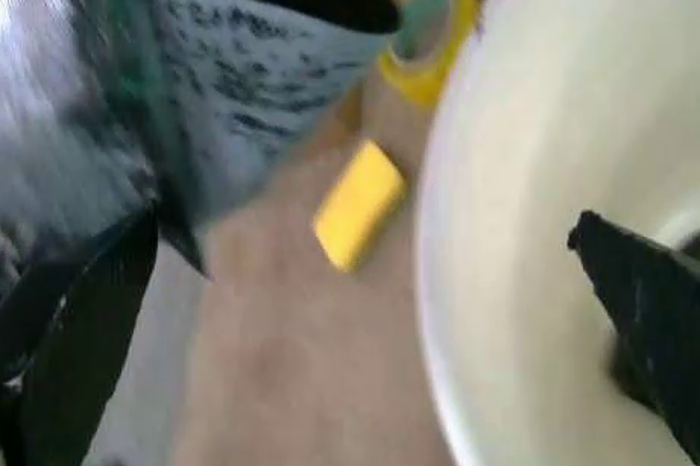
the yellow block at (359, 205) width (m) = 0.071
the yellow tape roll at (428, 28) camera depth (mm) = 577
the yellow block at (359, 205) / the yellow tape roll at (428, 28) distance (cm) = 17.7
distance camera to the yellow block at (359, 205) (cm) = 56.5
